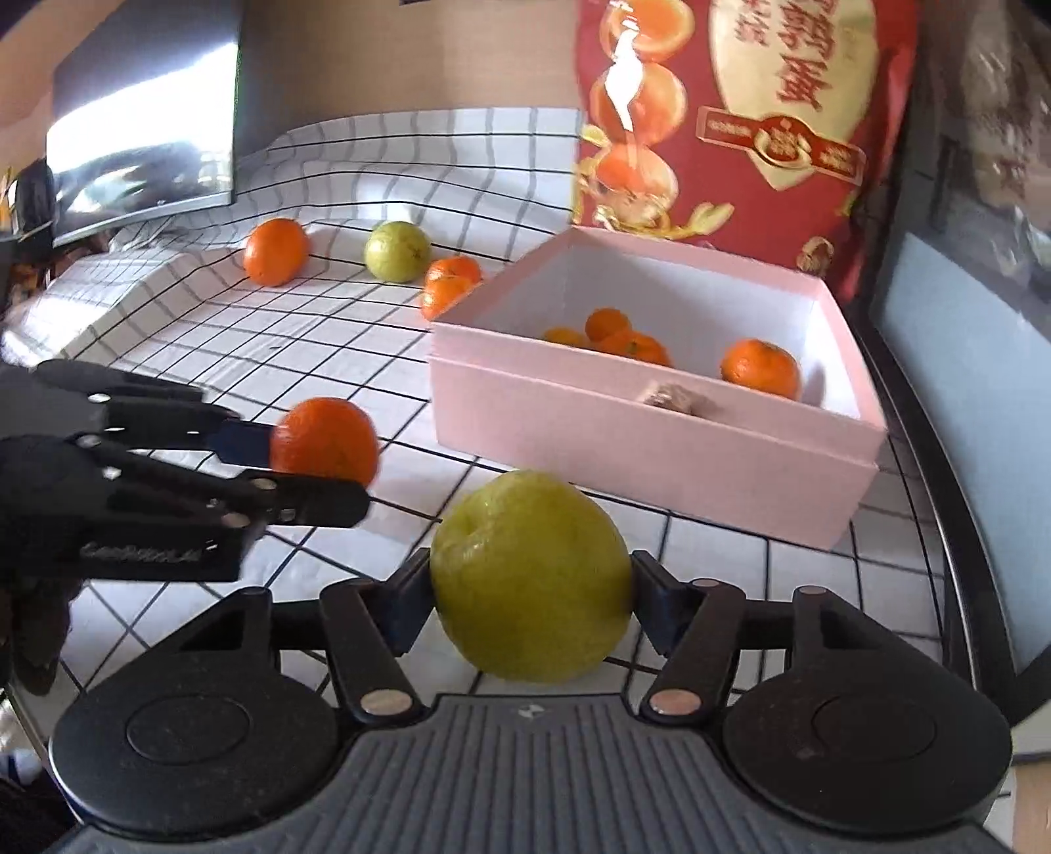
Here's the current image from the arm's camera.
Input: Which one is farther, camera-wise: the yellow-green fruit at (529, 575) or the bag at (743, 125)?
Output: bag
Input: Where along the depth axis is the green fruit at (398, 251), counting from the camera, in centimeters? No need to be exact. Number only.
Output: 39
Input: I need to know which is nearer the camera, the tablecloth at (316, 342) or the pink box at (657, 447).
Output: pink box
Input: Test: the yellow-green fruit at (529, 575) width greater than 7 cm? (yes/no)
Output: No.
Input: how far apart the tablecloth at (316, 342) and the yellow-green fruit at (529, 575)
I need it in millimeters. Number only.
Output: 311
